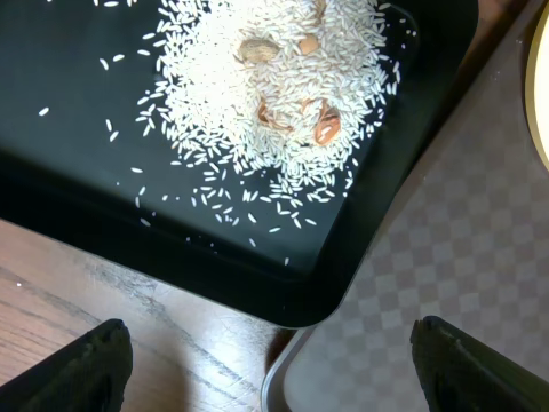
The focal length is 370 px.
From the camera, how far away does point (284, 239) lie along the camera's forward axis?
0.726 feet

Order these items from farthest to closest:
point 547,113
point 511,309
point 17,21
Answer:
point 511,309
point 547,113
point 17,21

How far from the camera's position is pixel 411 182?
21.8 centimetres

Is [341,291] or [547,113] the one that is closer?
[341,291]

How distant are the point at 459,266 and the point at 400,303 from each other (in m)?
0.043

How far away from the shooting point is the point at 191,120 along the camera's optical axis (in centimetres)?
20.4

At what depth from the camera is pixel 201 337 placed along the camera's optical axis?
238 millimetres

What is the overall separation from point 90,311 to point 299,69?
192 millimetres

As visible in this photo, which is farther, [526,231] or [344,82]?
[526,231]

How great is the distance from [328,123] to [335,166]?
0.025m

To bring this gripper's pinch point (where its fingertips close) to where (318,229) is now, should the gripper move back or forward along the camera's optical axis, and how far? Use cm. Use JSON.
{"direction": "forward", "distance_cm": 12.6}

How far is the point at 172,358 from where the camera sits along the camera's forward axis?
9.46 inches

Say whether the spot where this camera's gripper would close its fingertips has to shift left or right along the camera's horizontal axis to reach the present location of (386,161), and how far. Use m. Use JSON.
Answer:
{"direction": "right", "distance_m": 0.063}

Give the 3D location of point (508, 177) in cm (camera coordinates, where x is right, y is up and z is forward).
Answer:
(13.8, 1.7, 22.0)

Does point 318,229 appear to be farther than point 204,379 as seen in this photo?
No

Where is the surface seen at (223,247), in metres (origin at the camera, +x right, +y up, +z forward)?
(-0.030, -0.025, 0.221)

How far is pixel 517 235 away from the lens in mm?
228

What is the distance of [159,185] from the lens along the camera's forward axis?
0.212 metres

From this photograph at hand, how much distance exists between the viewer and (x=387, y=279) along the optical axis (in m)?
0.230

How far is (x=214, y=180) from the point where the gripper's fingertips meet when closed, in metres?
0.131

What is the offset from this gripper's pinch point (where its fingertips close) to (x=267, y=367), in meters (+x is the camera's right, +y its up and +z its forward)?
(-0.003, -0.073, 0.150)

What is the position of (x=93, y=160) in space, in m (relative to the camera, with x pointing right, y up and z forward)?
(-0.102, 0.025, 0.207)

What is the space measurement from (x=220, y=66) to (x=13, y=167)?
0.427ft

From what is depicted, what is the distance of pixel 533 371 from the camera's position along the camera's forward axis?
0.248 meters

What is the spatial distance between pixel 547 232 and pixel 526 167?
4.4 centimetres

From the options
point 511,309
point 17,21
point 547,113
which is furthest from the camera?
point 511,309
